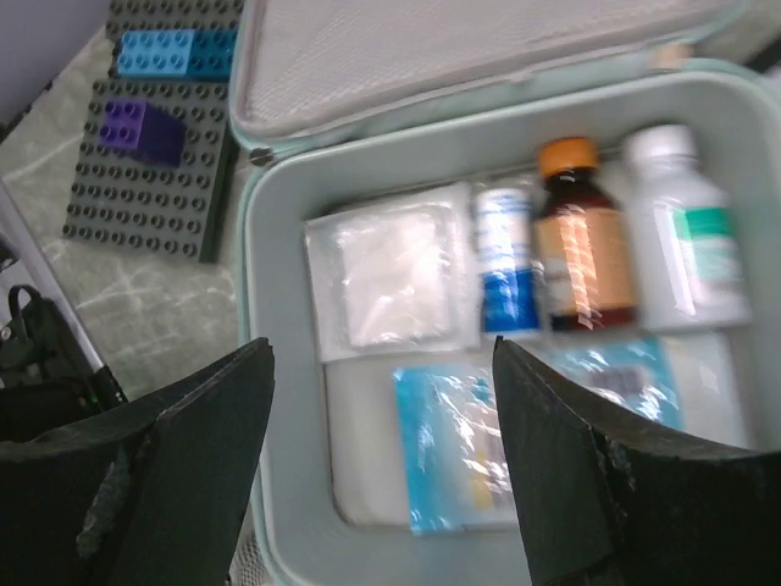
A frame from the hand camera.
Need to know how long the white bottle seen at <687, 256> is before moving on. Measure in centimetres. approx. 9.9 centimetres
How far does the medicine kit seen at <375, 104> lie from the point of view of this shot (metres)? approx. 0.223 metres
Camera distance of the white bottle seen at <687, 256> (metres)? approx. 0.220 metres
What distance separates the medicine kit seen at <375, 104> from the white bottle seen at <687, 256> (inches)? approx. 6.3 inches
